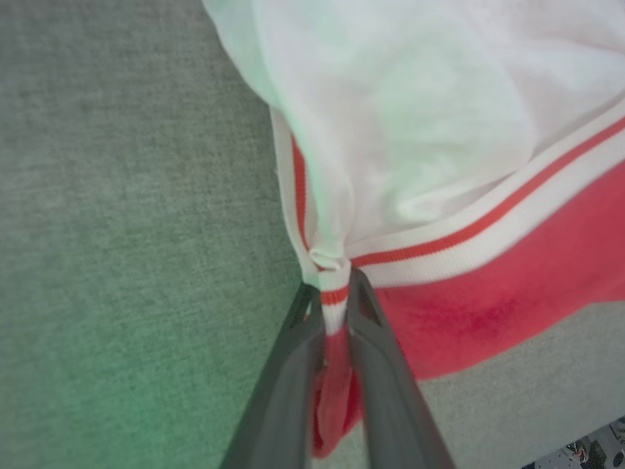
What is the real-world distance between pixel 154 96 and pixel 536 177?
107mm

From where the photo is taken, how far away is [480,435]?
4.82 inches

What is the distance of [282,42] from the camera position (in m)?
0.068

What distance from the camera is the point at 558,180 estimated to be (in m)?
0.092

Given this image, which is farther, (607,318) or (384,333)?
(607,318)

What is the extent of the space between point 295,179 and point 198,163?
0.023 meters

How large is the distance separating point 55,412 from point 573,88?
168 mm

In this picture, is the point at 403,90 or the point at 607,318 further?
the point at 607,318

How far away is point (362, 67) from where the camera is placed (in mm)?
73

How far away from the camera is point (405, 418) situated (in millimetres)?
55

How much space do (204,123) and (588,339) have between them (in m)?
0.166

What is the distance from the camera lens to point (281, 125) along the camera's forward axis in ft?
0.251

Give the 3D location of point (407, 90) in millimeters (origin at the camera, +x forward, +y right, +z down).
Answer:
(75, 23, -35)

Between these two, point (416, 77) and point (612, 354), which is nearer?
point (416, 77)

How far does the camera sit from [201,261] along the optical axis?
0.081 metres

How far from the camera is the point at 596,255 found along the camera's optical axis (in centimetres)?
10.3

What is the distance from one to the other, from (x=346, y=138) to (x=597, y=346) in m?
0.145

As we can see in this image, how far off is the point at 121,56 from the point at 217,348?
0.074 meters

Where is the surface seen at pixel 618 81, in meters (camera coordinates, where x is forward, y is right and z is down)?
(0.090, 0.100, -0.051)

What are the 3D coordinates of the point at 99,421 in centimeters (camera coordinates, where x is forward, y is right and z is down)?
(8.4, -5.4, 4.7)

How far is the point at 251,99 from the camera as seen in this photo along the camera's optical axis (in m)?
0.077
